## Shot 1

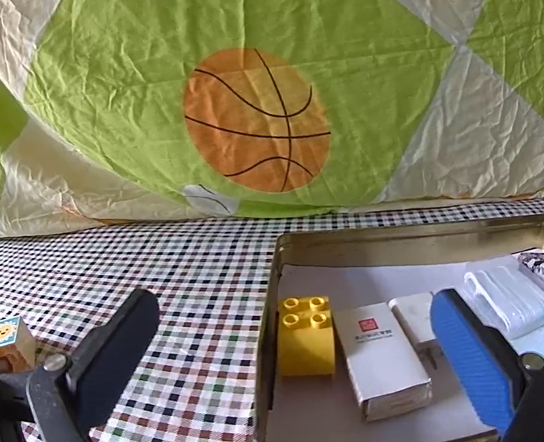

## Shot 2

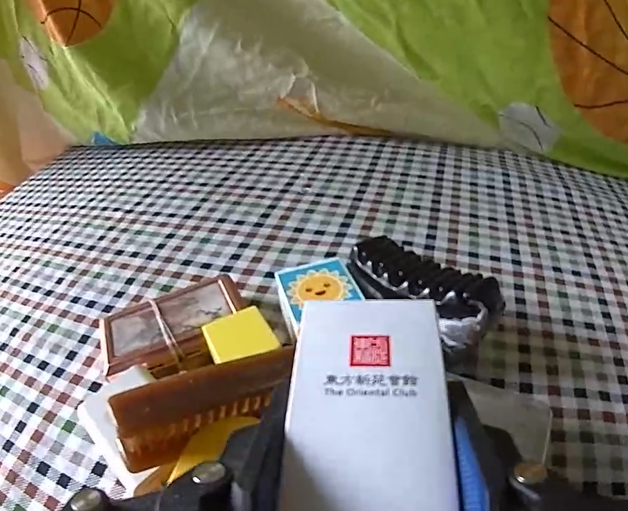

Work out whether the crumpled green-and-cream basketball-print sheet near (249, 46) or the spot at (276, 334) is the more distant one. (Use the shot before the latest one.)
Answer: crumpled green-and-cream basketball-print sheet near (249, 46)
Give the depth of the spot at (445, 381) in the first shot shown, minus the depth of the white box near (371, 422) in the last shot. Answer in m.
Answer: 0.074
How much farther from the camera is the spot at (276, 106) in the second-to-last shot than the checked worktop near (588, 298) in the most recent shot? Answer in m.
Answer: 0.118
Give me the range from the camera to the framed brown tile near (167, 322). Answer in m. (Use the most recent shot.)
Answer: 0.187
